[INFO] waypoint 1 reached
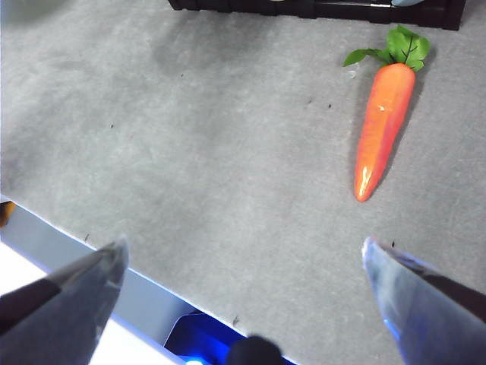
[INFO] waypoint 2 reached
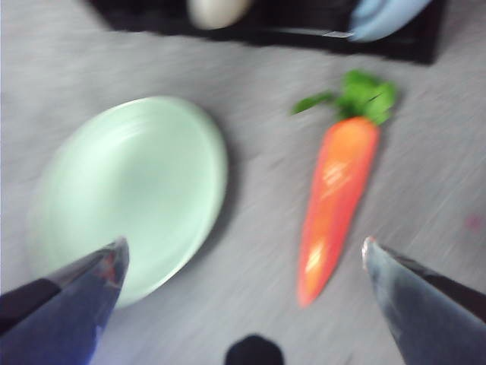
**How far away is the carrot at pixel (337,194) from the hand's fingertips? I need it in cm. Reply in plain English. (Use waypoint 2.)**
Straight-line range from the fingertips to the carrot at pixel (337,194): 14.1 centimeters.

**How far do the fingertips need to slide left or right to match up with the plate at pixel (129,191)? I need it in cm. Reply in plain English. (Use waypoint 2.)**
Taken left-right from the claw, the plate at pixel (129,191) is located 12.2 centimeters left.

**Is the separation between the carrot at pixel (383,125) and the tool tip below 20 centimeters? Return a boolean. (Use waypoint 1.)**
False

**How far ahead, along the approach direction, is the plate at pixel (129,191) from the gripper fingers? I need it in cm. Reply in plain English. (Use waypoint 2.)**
The axial distance from the jaws to the plate at pixel (129,191) is 20.8 centimeters.

